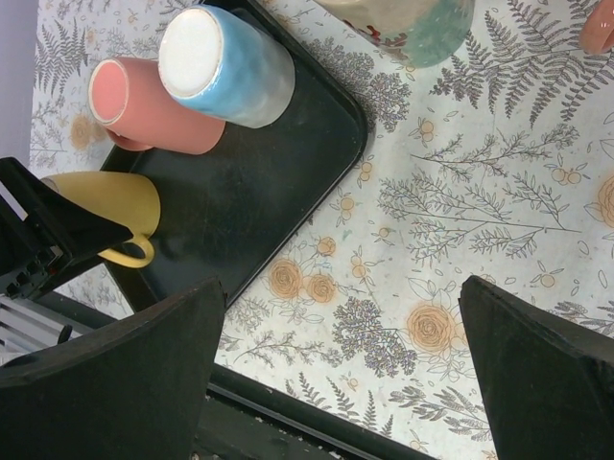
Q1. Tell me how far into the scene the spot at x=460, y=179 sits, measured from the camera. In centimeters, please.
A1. It's about 31.8 cm away.

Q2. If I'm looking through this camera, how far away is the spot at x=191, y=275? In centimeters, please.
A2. Depth: 47.4 cm.

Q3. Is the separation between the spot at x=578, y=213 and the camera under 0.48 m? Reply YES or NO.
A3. YES

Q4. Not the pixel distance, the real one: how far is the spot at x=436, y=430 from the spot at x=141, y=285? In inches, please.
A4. It comes to 14.4 in.

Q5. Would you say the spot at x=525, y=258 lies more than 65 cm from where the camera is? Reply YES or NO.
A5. NO

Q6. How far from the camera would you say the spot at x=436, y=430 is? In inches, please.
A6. It's 13.2 in away.

